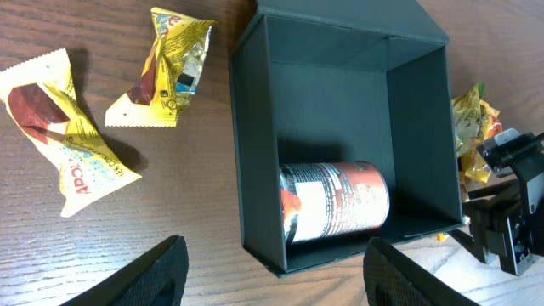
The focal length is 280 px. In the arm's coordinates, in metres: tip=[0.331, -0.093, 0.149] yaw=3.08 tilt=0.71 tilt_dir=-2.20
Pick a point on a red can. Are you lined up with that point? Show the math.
Red can: at (335, 195)
Going straight down, the gripper lands at: (195, 212)
Error right in the image ≈ 0.094 m
Error up in the image ≈ 0.016 m
Image right, in the arm's axes = (cos(yaw), sin(yaw)) = (cos(3.08), sin(3.08)) = (-0.998, 0.062)
Image up, in the arm's axes = (-sin(yaw), cos(yaw)) = (-0.062, -0.998)
Move = error right * image right + error up * image up = 0.094 * (-0.998, 0.062) + 0.016 * (-0.062, -0.998) = (-0.095, -0.010) m
Goal = tip + move = (0.331, -0.093) + (-0.095, -0.010) = (0.236, -0.103) m
Distance to move = sqrt((-0.095)^2 + (-0.010)^2) = 0.096 m
Lined up (within 0.02 m)? 0.096 >= 0.02, so no
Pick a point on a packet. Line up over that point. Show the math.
Packet: at (36, 84)
Going straight down, the gripper lands at: (195, 212)
Error right in the image ≈ -0.107 m
Error up in the image ≈ 0.086 m
Image right, in the arm's axes = (cos(yaw), sin(yaw)) = (cos(3.08), sin(3.08)) = (-0.998, 0.062)
Image up, in the arm's axes = (-sin(yaw), cos(yaw)) = (-0.062, -0.998)
Move = error right * image right + error up * image up = -0.107 * (-0.998, 0.062) + 0.086 * (-0.062, -0.998) = (0.101, -0.092) m
Goal = tip + move = (0.331, -0.093) + (0.101, -0.092) = (0.432, -0.185) m
Distance to move = sqrt(0.101^2 + (-0.092)^2) = 0.137 m
Lined up before moving (within 0.02 m)? 0.137 >= 0.02, so no
